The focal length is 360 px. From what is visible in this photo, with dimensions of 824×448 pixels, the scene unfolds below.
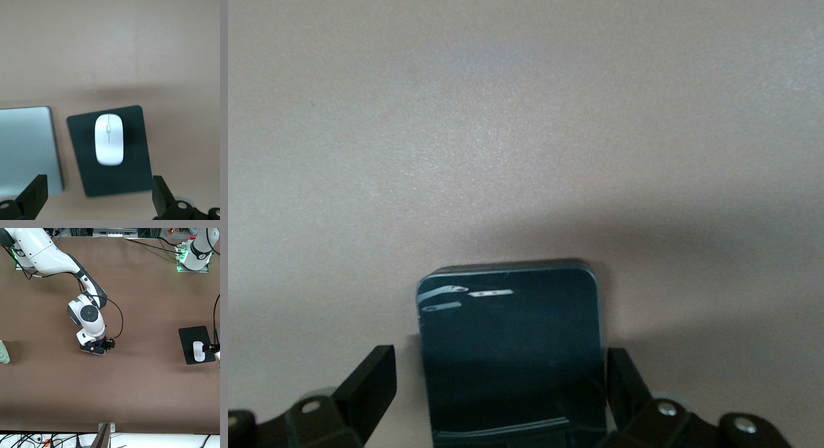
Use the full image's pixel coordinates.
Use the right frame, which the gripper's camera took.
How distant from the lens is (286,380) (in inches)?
6.75

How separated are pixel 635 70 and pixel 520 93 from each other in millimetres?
48

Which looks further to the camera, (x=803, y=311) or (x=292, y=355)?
(x=292, y=355)

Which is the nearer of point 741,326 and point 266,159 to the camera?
point 741,326

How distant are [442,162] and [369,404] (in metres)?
0.10

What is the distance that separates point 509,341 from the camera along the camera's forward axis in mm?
144

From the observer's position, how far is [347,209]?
164 millimetres

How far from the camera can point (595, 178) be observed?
0.493ft

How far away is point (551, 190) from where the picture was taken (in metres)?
0.15

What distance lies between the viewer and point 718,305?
0.15 metres

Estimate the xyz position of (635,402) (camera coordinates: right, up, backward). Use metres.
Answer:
(0.034, -0.056, -0.113)

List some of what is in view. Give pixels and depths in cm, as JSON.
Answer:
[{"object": "black phone", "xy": [513, 354], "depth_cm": 14.4}]

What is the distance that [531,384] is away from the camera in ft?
0.47

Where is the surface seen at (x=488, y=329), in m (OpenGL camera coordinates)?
(-0.016, -0.042, -0.145)

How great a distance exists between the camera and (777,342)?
0.476ft

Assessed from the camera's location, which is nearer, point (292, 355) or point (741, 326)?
point (741, 326)

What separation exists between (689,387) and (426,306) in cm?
11.5

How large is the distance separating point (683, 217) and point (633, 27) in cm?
8.0
